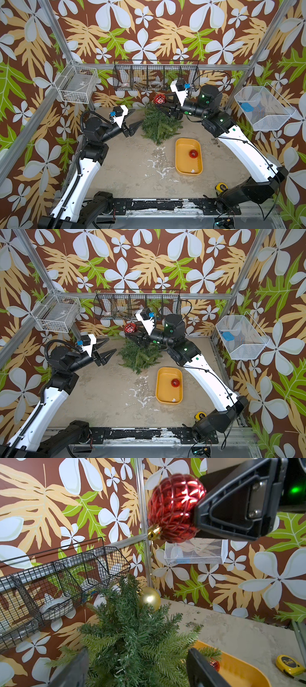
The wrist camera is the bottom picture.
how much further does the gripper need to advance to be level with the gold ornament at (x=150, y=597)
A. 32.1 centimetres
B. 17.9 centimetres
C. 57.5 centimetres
B
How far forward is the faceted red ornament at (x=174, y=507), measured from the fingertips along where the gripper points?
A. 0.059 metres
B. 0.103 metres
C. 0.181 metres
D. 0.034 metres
A
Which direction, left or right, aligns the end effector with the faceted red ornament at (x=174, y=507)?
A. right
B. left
A
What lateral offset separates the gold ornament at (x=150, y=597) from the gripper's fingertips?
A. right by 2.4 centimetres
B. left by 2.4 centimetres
A
